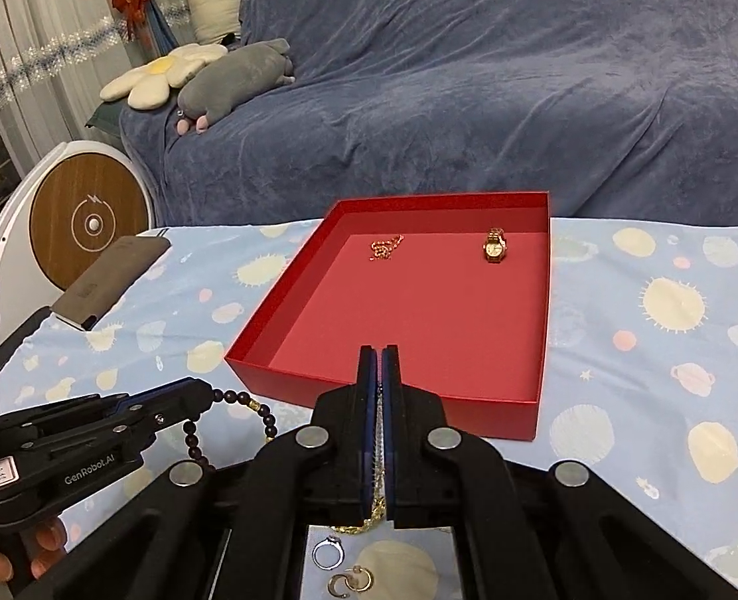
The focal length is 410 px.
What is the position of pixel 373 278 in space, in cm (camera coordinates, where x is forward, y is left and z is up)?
(42.4, -0.4, 2.2)

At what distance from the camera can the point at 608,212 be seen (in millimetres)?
719

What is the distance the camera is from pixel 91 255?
104.5 cm

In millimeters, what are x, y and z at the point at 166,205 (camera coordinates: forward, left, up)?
(1238, 690, 303)

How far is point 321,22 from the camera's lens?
48.92 inches

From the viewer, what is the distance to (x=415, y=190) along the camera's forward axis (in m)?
0.89

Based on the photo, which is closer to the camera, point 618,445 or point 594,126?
point 618,445

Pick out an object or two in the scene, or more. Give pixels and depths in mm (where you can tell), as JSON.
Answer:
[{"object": "red box", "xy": [489, 418], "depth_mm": 241}, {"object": "watch", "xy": [494, 244], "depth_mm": 384}, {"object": "gold chain necklace", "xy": [375, 510]}, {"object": "dark beaded bracelet", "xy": [245, 407]}, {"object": "small gold chain", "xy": [387, 247]}, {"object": "ring", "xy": [326, 553]}]

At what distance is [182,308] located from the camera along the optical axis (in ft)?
1.53

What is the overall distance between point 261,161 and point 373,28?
0.57 m

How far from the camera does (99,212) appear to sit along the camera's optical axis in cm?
105.0

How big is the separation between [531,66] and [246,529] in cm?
103.0

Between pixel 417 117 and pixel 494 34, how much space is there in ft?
1.41

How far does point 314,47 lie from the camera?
1.27 metres

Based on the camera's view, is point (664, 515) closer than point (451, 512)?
No

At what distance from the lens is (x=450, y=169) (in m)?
0.83

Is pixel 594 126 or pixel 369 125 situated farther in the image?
pixel 369 125

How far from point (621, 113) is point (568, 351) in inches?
24.57
